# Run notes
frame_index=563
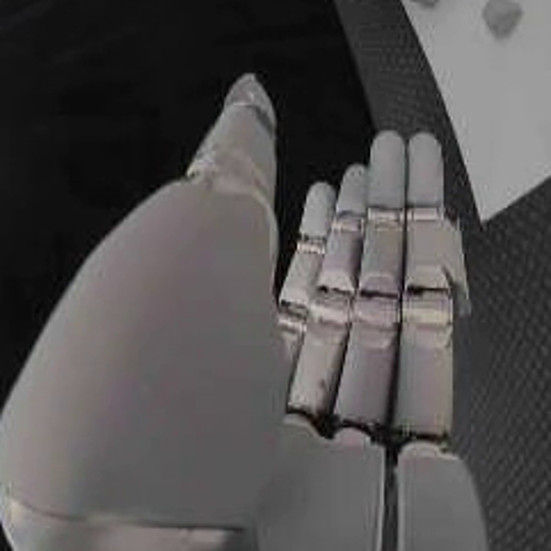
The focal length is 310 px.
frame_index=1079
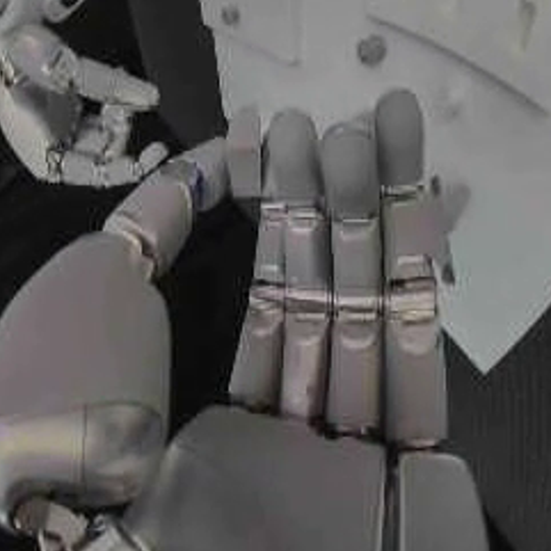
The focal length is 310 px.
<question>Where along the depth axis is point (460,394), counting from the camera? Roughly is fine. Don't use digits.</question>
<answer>Twenty-one centimetres.</answer>
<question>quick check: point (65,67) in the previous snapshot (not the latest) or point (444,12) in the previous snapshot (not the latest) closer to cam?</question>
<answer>Point (444,12) in the previous snapshot (not the latest).</answer>
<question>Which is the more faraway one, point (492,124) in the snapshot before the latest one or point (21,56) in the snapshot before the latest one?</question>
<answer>Point (21,56) in the snapshot before the latest one.</answer>
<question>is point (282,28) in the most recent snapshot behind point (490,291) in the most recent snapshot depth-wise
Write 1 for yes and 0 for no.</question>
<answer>1</answer>
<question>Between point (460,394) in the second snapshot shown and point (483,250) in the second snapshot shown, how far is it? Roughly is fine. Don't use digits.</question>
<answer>Nine centimetres.</answer>
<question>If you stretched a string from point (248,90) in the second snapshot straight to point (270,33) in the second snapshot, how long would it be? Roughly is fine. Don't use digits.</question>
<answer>Nine centimetres.</answer>
